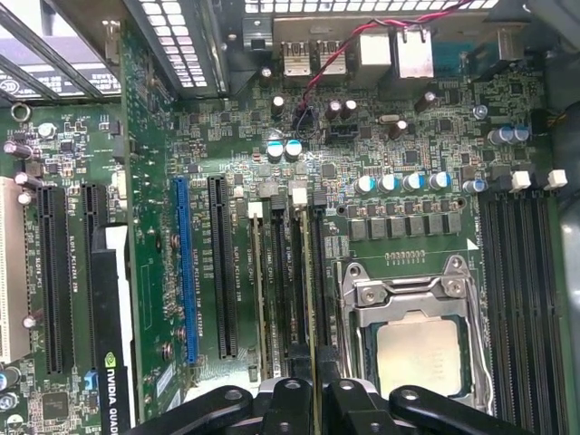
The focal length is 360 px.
Q1. The surface at (200, 56) and the surface at (374, 117): which one is nearer to the camera?
A1. the surface at (200, 56)

Q2. The surface at (423, 377) is how far from the camera?
A2. 0.182 m

Q3. Please tell me the depth of the surface at (222, 259) as seen from the camera.
A3. 0.182 m

Q4. How much distance separates the camera from the surface at (156, 356)?
A4. 0.125 m

Q5. What distance separates the surface at (545, 156) from the surface at (423, 377)?
A5. 0.140 m

Q6. Tell me the distance from the viewpoint to the surface at (515, 99).
A6. 0.200 m

Q7. For this image, determine the depth of the surface at (545, 156).
A7. 0.199 m

